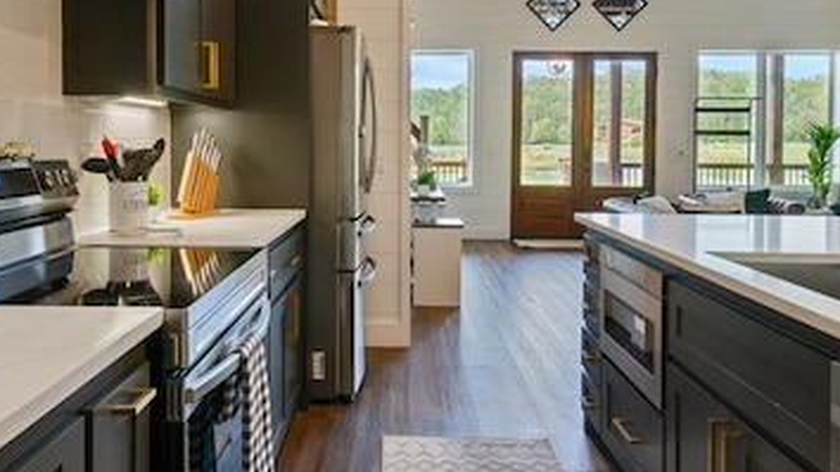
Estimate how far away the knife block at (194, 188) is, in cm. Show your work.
Edges: (191, 151), (178, 216)
True size: about 27.7 cm
Size in pixels = sqrt((191 - 178)^2 + (216 - 151)^2) = 66 px
Focal length: about 670 px
Depth = focal length * true size / size in pixels = 670 * 27.7 / 66 = 281.2 cm
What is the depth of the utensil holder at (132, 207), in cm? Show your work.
Edges: (129, 181), (129, 234)
True size: about 17.8 cm
Size in pixels = 234 - 181 = 53 px
Depth = focal length * true size / size in pixels = 670 * 17.8 / 53 = 225.0 cm
